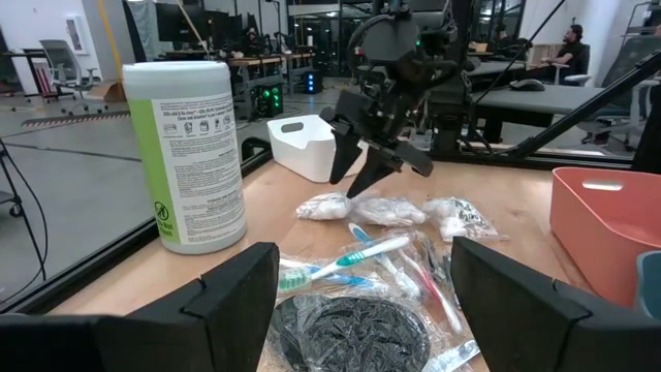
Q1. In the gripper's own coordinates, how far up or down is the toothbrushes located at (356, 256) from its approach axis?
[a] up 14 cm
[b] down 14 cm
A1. b

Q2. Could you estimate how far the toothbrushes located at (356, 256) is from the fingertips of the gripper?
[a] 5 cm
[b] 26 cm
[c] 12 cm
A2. b

